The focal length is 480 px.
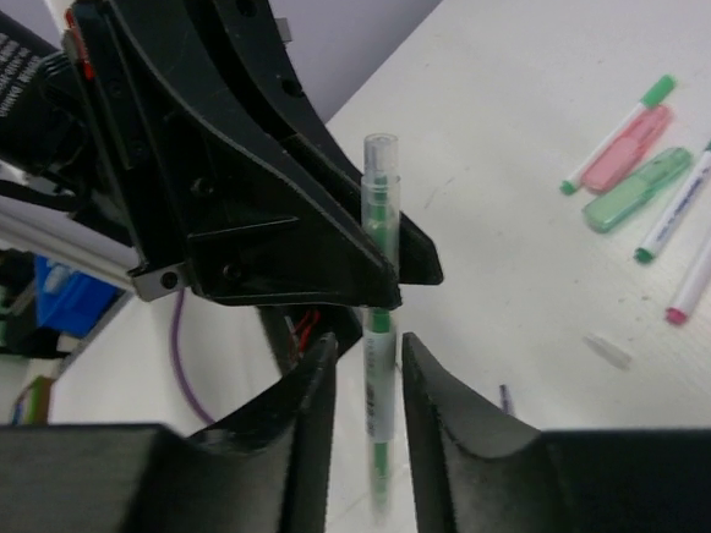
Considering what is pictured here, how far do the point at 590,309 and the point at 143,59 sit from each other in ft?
1.085

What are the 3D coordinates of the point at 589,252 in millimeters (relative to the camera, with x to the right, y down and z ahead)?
(184, -11, 371)

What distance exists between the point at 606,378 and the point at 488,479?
0.330 meters

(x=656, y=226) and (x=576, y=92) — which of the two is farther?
(x=576, y=92)

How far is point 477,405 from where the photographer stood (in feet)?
0.297

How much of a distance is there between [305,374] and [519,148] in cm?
41.0

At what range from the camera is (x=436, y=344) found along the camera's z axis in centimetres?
42.5

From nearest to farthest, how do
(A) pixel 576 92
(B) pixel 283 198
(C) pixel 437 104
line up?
(B) pixel 283 198 < (A) pixel 576 92 < (C) pixel 437 104

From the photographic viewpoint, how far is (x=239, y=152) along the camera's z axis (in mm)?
136

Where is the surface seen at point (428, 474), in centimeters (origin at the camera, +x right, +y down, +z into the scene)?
(1.3, 3.6, 8.2)

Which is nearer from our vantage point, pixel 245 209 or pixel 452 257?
pixel 245 209

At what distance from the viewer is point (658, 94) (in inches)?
15.08

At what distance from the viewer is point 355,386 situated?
0.457m

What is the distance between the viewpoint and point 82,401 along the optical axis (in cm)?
79.5

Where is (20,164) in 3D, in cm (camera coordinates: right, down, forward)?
(-14.7, -4.5, 21.6)

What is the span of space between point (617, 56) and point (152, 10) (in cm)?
43.0

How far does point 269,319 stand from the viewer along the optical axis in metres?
0.579

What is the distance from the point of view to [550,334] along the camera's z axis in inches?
14.32

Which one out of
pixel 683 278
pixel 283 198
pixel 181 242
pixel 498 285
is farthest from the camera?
pixel 498 285

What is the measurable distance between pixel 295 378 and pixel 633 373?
29.4 cm

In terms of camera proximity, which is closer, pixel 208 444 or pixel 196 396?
pixel 208 444

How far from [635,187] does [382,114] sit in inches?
13.59

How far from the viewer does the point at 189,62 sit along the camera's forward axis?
0.478ft
